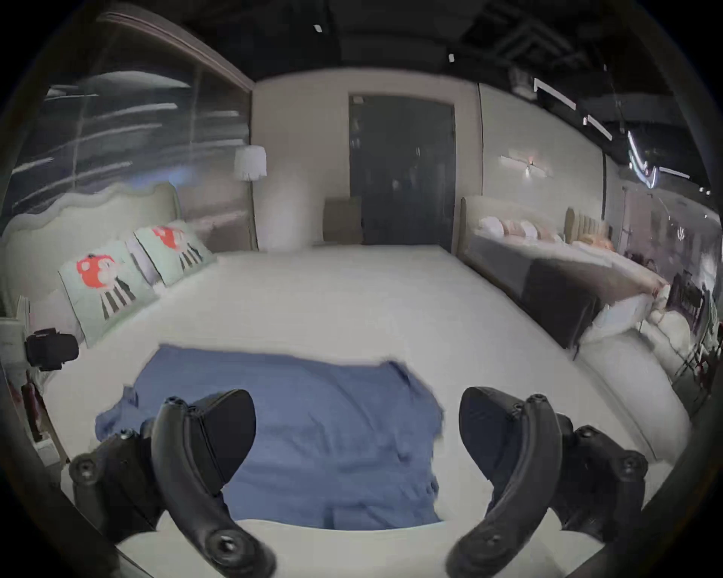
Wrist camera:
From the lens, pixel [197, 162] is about 140.4cm away.
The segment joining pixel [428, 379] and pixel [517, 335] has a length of 30.3cm.
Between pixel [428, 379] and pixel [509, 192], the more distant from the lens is pixel [509, 192].
